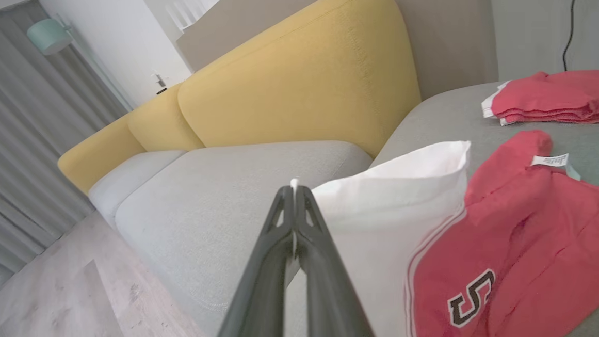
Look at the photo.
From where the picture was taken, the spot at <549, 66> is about 0.83 meters away.
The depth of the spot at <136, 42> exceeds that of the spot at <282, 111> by 0.89 meters.
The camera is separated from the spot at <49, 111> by 2.42 meters.
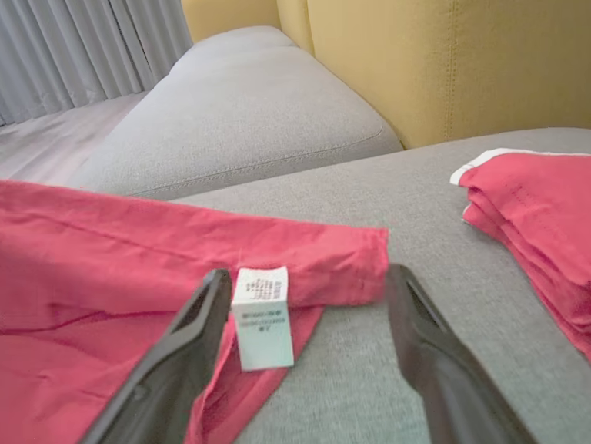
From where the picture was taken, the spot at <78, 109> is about 3.27 meters away.
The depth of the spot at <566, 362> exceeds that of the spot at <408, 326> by 0.07 meters.
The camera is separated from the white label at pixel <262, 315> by 0.17 meters.
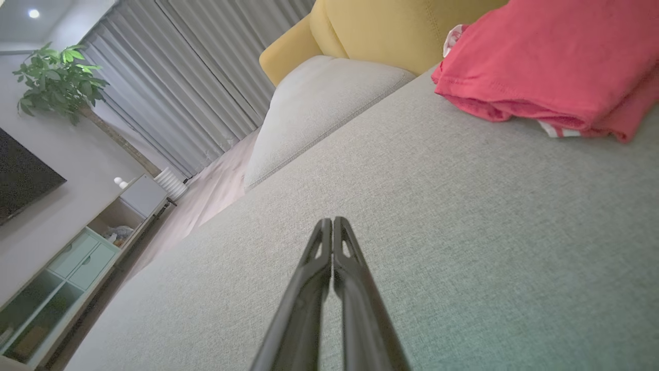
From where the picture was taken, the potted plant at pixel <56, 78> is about 2.30 meters away.
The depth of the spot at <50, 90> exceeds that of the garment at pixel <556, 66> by 2.14 meters.
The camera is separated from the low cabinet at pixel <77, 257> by 1.78 meters.
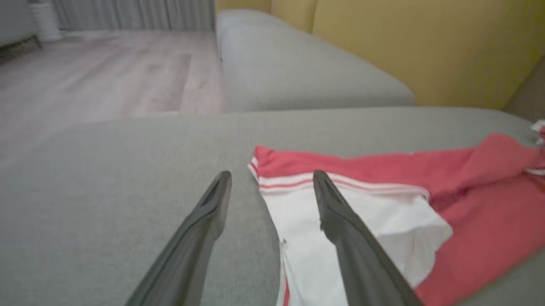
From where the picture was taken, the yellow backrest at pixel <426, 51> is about 0.63 meters away.
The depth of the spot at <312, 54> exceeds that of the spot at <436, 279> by 0.61 meters.
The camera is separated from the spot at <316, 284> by 0.14 meters.
